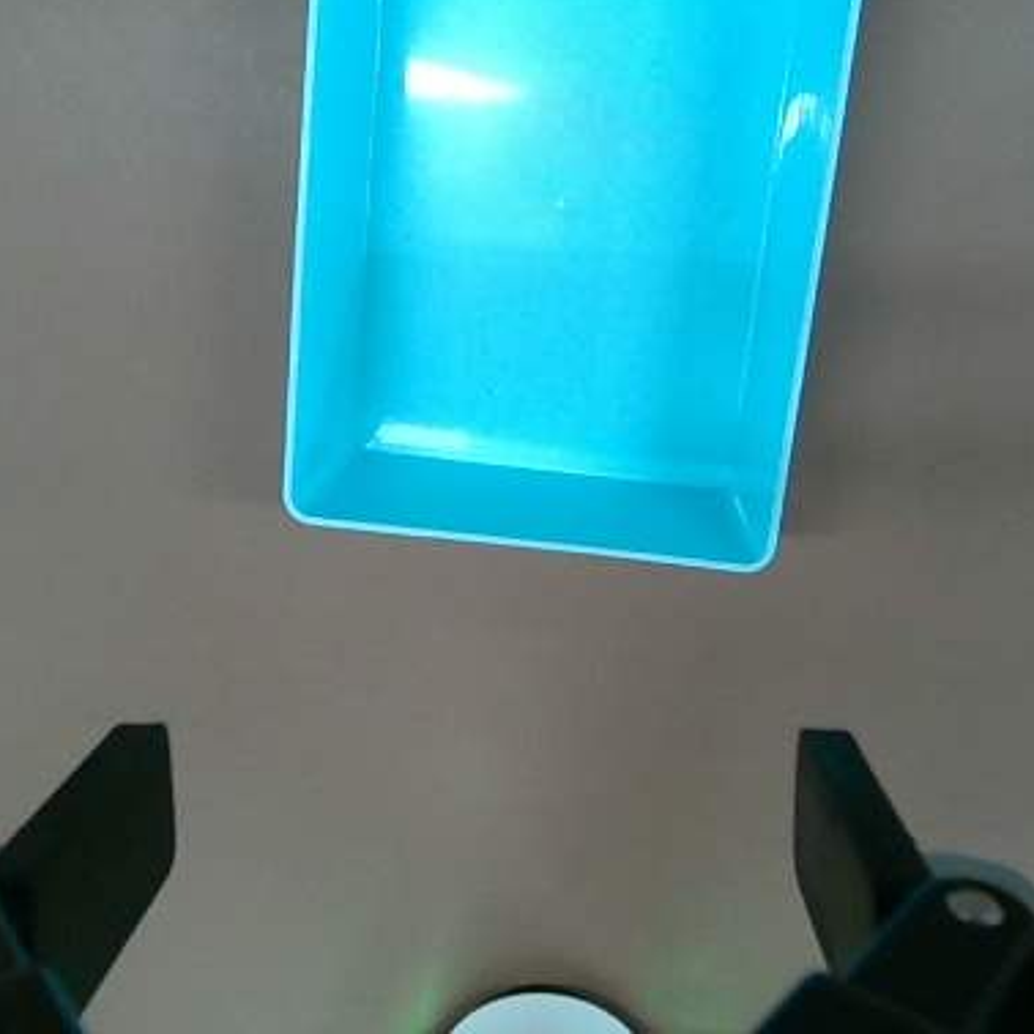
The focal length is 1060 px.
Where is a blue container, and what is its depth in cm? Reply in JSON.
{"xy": [575, 83], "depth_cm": 56.8}
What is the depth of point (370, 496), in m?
0.557
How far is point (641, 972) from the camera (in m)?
0.687
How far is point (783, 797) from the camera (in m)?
0.655
